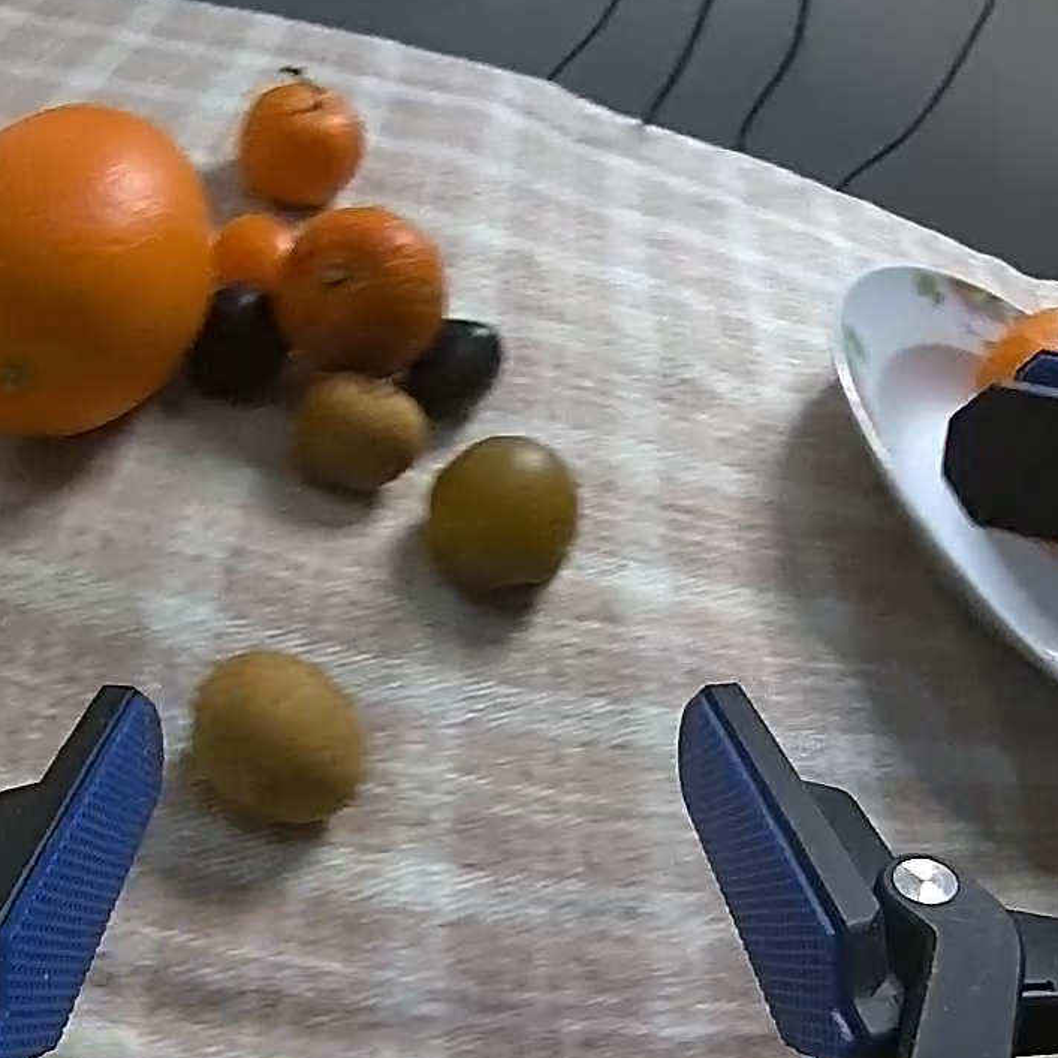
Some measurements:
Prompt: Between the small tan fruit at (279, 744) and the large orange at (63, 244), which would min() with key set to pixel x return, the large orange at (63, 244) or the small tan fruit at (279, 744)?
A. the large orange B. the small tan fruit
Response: A

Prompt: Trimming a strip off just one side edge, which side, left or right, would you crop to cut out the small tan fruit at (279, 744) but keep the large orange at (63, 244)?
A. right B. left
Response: A

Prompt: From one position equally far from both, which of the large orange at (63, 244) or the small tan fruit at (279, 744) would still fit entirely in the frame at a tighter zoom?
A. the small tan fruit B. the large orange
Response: A

